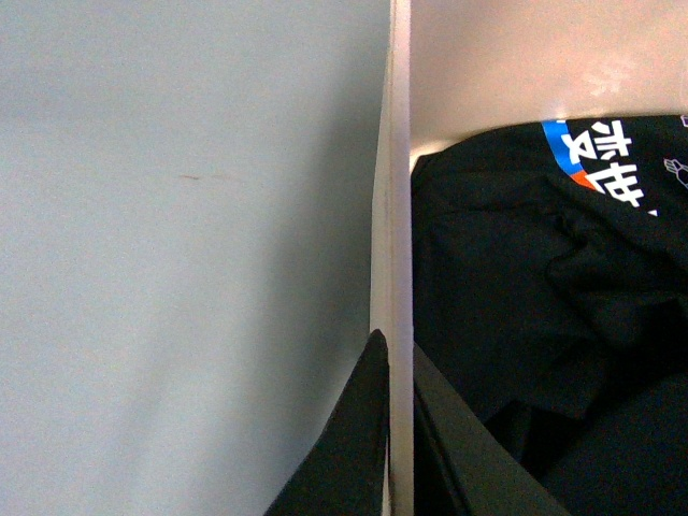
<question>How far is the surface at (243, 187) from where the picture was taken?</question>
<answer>The surface at (243, 187) has a depth from the camera of 324 mm.</answer>
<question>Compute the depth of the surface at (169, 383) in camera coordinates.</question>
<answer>From where the picture was taken, the surface at (169, 383) is about 290 mm away.</answer>
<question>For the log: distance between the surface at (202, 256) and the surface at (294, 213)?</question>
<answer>The straight-line distance between the surface at (202, 256) and the surface at (294, 213) is 74 mm.</answer>
